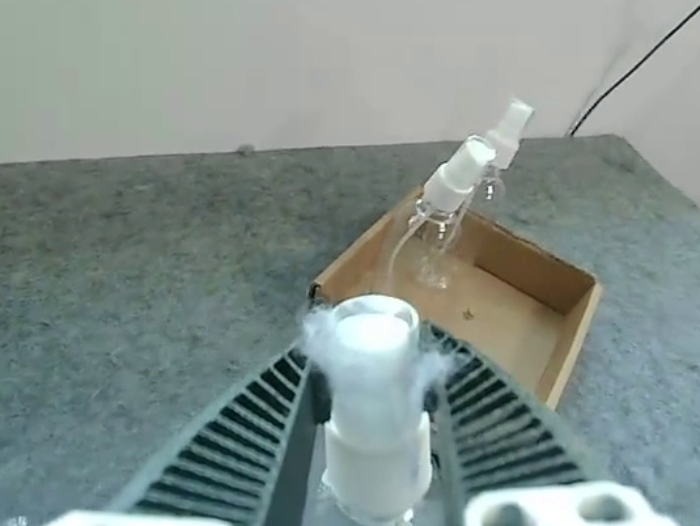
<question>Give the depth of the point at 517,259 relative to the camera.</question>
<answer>It's 434 millimetres away.</answer>
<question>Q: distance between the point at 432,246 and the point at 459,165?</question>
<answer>About 103 millimetres apart.</answer>
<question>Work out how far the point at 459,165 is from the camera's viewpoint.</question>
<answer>It's roughly 347 millimetres from the lens.</answer>
